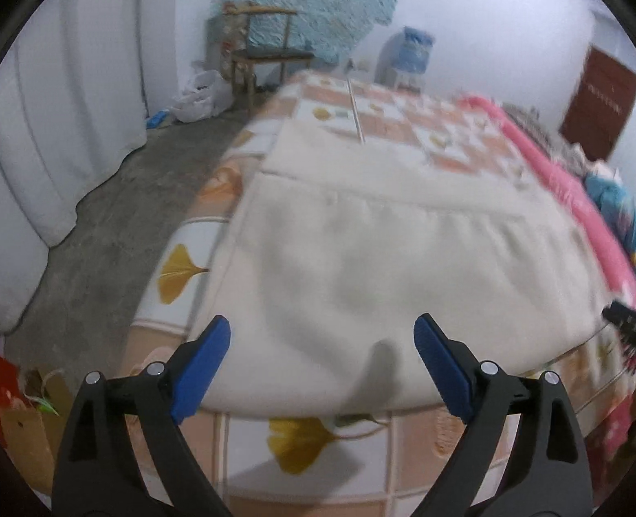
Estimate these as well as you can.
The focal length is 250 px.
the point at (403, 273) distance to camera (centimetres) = 15.4
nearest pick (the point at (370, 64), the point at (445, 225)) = point at (445, 225)
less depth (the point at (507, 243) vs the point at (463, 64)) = point at (507, 243)
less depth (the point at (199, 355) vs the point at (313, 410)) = point at (199, 355)
